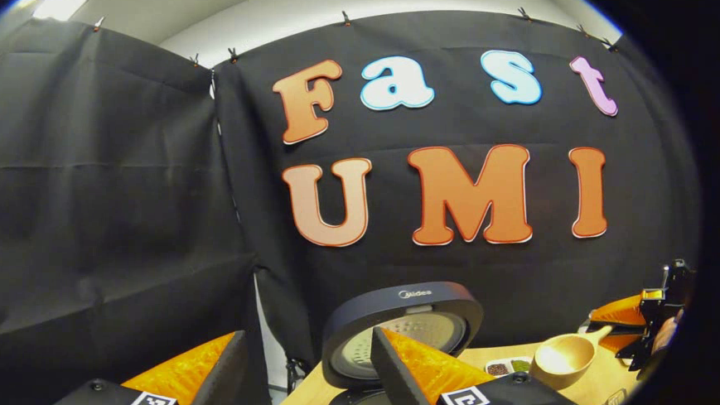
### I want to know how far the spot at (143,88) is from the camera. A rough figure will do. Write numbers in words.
Five hundred ninety-seven millimetres.

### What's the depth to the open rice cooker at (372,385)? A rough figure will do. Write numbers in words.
Three hundred thirty-nine millimetres.

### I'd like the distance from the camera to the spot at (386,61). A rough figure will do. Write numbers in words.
Eight hundred two millimetres.

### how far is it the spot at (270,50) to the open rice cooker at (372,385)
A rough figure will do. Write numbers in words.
One thousand three hundred forty millimetres.

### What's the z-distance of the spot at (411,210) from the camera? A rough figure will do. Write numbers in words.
Seven hundred eighty-four millimetres.

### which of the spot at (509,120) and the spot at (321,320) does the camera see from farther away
The spot at (321,320).

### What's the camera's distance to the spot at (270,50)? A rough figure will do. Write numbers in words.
Nine hundred sixty millimetres.

